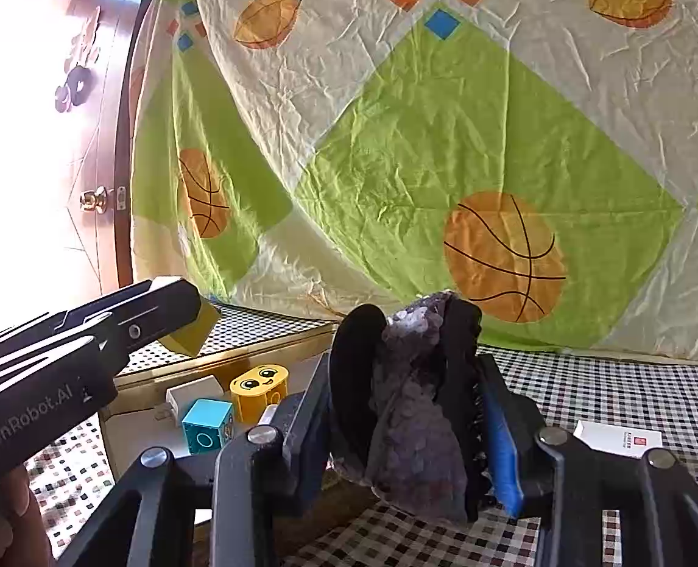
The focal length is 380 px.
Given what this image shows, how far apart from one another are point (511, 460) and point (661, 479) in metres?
0.034

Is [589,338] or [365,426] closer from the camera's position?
[365,426]

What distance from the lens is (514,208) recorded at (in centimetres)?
40.5

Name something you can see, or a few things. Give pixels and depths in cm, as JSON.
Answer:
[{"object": "white block", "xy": [193, 392], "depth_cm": 29.1}, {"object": "smiling yellow brick", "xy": [258, 388], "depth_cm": 31.0}, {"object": "purple sequinned clip", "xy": [418, 407], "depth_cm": 9.3}, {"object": "white card", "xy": [613, 440], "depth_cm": 21.6}, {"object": "teal cube", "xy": [208, 425], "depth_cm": 24.9}]

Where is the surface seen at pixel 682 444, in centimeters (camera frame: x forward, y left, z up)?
(21.0, -28.8, -15.2)

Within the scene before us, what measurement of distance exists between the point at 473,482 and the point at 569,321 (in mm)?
391

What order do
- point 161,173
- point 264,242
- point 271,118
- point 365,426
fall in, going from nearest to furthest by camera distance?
point 365,426, point 271,118, point 264,242, point 161,173

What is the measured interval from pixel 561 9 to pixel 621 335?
0.429m

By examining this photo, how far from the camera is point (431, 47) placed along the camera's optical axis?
40.8cm

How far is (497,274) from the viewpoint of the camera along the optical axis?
0.428m

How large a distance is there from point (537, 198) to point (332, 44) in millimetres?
362

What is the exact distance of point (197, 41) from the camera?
23.56 inches

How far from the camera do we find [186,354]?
159 mm

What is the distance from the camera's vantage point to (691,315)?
316mm

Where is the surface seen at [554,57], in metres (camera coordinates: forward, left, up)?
(0.342, -0.240, 0.275)

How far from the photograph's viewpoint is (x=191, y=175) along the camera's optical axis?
629 mm

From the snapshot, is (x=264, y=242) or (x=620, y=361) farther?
(x=264, y=242)

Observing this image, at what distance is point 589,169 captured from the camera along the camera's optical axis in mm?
352
